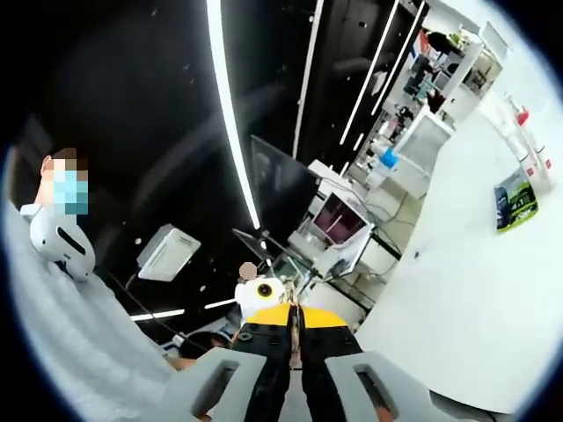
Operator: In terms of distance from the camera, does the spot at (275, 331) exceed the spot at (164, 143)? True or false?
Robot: false
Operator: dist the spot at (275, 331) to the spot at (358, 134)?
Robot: ~5.99 m
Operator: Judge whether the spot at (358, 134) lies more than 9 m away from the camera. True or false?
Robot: false
